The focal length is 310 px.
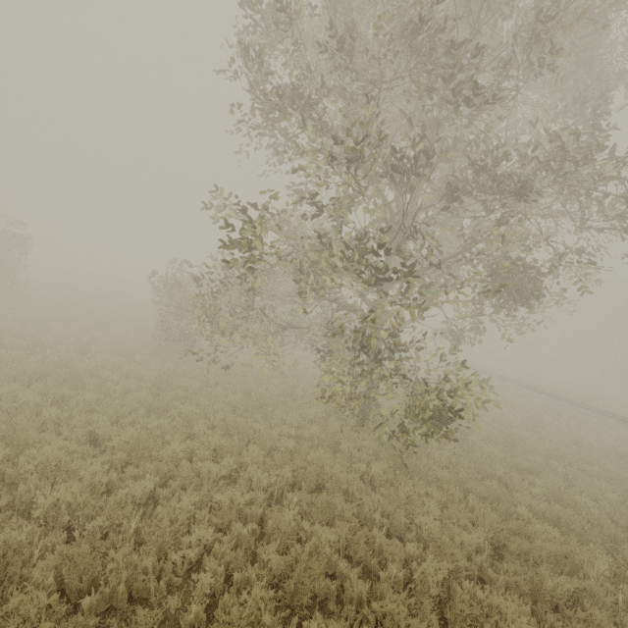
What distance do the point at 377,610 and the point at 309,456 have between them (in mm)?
3664

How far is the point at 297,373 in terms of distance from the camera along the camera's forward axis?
51.1ft

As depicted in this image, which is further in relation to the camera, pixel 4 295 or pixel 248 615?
pixel 4 295

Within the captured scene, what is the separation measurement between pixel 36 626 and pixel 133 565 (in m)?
1.13

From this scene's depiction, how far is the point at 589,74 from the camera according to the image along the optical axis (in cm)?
920

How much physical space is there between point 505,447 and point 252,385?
9.27m

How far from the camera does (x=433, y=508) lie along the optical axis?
6691 mm

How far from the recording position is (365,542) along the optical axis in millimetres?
6031

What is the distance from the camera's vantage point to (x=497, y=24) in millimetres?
6426

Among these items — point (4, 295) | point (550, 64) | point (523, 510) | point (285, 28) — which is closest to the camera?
point (285, 28)

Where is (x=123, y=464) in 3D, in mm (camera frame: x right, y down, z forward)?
(-4081, 3221, 6715)

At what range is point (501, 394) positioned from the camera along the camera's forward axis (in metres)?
21.2

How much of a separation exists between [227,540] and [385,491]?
3948mm

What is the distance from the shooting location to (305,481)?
7.12m

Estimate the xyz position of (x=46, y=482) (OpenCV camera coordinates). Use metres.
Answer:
(-4.57, 2.87, 5.36)

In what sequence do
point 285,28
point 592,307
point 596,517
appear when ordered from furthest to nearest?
point 592,307 → point 596,517 → point 285,28

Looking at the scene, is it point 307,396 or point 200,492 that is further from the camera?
point 307,396

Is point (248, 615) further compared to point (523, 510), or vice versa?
point (523, 510)

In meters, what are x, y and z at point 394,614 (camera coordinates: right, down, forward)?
(1.07, 3.98, 4.15)

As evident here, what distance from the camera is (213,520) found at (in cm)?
546
